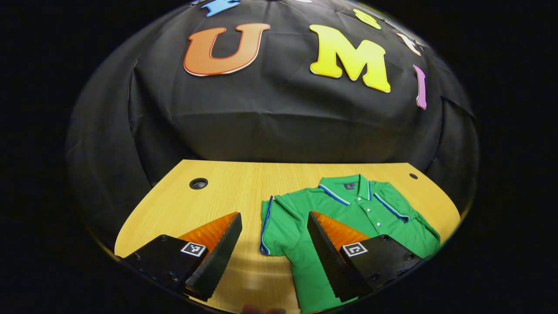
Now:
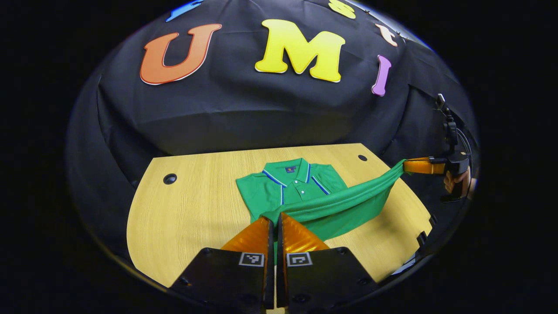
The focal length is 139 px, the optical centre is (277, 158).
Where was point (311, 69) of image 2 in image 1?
[364, 77]
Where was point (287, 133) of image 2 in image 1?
[343, 146]
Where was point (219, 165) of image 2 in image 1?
[264, 175]
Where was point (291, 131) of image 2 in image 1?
[347, 143]
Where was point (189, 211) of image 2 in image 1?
hidden
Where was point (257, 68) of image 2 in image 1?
[312, 70]
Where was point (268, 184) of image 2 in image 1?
[326, 201]
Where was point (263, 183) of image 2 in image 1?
[320, 200]
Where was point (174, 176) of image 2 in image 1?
[204, 181]
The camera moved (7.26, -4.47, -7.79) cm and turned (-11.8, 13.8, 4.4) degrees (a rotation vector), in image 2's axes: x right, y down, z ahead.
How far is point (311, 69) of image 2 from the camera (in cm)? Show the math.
In image 1: (364, 77)
Lens distortion: too large to triangulate
Depth ≈ 39.9 cm
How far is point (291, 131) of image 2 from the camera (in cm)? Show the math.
In image 1: (347, 143)
Lens distortion: too large to triangulate
Depth ≈ 56.0 cm
